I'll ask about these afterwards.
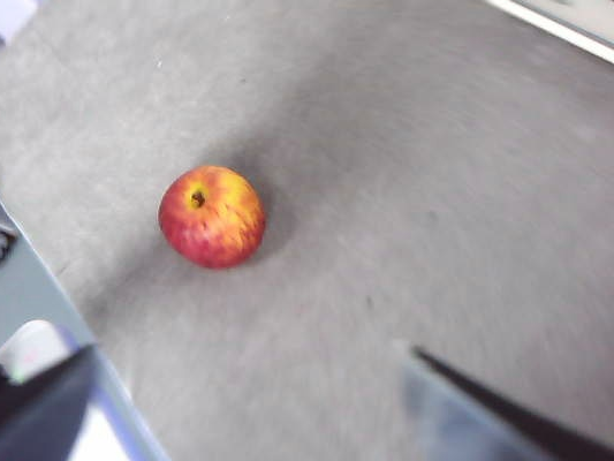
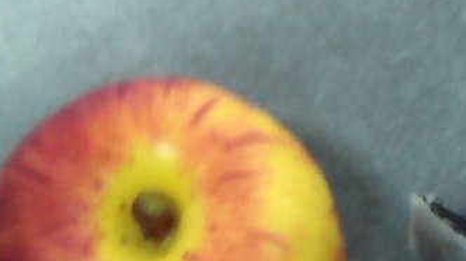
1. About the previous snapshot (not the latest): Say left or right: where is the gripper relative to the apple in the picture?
Right
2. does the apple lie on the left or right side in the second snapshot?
Left
